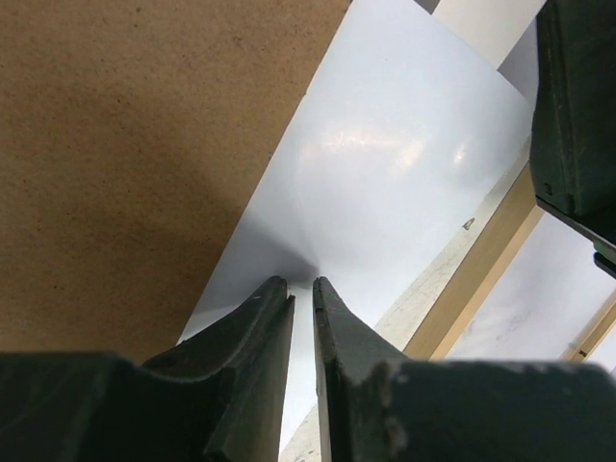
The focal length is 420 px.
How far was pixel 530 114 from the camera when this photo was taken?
0.174 meters

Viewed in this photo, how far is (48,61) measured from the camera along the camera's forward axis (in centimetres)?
8.0

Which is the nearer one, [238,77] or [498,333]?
[238,77]

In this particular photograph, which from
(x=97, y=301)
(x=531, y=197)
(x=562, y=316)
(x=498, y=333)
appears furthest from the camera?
(x=562, y=316)

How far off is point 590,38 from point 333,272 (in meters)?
0.107

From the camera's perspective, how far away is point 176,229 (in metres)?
0.113

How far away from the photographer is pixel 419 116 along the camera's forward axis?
0.141 metres

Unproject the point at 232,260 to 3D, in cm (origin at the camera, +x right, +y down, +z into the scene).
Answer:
(-2.4, 0.9, 13.0)

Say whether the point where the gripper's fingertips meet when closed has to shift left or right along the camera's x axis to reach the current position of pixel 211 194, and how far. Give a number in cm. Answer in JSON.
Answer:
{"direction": "left", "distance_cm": 2.2}

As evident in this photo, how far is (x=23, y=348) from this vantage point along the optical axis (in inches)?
4.18

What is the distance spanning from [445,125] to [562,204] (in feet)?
0.165

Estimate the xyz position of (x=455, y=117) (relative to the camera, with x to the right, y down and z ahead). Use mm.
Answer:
(54, -41, 150)

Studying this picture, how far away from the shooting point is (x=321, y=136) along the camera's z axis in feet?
0.411

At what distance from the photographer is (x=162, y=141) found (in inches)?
3.87

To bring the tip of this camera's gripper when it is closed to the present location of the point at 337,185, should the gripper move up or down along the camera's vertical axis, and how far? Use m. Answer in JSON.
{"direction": "up", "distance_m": 0.034}

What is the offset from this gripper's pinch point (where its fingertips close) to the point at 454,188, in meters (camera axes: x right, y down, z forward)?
(0.065, -0.037, 0.023)

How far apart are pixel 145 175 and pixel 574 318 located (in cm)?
40.8

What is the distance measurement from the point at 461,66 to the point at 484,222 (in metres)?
0.086

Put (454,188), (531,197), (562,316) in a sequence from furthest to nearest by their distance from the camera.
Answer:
1. (562,316)
2. (531,197)
3. (454,188)

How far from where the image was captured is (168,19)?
0.087m

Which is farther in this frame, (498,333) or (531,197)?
(498,333)

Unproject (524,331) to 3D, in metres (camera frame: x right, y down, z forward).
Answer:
(0.169, 0.079, 0.321)

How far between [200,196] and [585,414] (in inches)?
3.85

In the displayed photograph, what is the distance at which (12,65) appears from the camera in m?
0.077

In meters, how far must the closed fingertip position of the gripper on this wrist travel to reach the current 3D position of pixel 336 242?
0.021

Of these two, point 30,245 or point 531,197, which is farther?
point 531,197

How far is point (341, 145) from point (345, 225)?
0.032 metres
